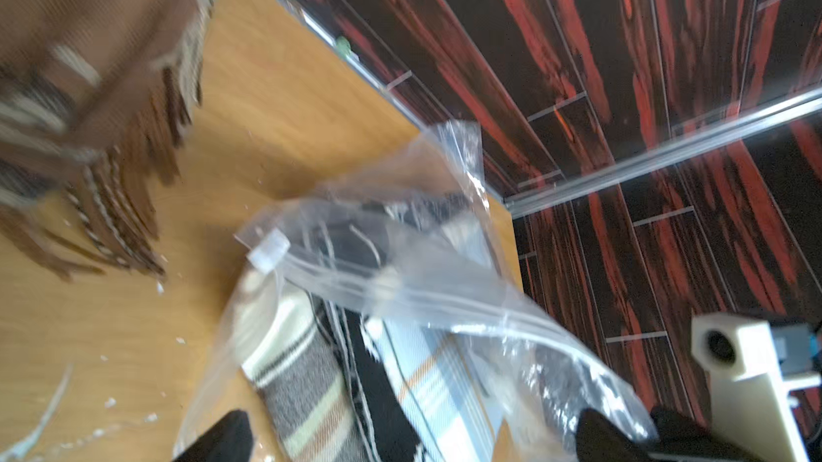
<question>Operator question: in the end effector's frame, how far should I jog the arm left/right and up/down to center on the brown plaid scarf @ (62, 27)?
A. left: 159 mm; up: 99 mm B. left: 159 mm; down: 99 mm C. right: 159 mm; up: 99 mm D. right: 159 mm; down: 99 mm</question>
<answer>A</answer>
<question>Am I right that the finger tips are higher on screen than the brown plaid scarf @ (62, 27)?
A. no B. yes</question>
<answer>A</answer>
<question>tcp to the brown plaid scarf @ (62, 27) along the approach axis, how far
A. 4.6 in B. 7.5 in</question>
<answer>A</answer>
